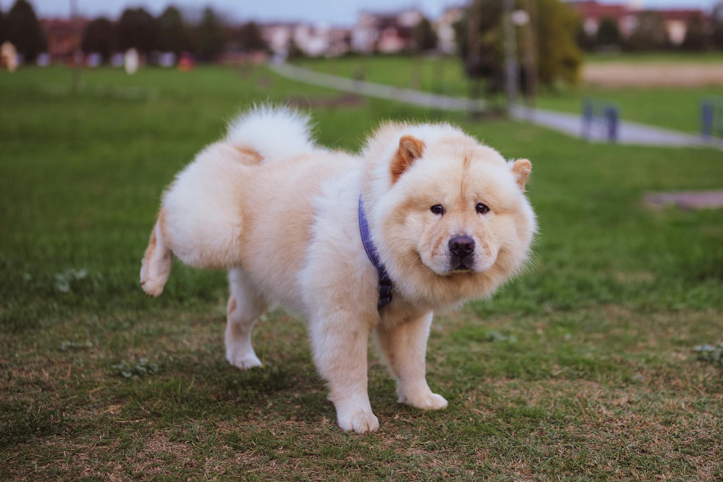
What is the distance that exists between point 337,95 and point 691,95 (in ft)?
66.0

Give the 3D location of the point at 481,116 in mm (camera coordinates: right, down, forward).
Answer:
(4245, -4432, 23547)

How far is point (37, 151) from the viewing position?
14.1 meters

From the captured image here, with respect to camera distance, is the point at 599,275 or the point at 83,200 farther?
the point at 83,200

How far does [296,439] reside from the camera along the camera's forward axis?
3.46 meters

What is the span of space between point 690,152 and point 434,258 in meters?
14.4

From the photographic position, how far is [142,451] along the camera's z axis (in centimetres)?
329

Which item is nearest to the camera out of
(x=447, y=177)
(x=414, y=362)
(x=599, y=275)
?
(x=447, y=177)

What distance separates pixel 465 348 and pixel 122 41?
6306 cm

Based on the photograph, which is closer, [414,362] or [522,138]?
[414,362]

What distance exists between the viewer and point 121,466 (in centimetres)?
314

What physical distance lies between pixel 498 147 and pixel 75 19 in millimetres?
22752

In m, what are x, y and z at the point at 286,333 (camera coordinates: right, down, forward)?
(-0.59, 0.74, 5.28)

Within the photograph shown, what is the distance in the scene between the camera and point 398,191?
325 centimetres

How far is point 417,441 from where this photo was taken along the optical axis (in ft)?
11.4

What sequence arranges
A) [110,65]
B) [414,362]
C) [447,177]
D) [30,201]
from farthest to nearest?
[110,65], [30,201], [414,362], [447,177]

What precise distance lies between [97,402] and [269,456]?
1191 millimetres

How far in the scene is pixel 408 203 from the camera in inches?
127

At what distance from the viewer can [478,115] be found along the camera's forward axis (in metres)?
23.5

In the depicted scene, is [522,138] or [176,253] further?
[522,138]

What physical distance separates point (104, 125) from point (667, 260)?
14.4m

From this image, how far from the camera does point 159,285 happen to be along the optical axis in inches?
167

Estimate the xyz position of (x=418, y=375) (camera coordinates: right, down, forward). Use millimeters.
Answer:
(337, 797, 3918)
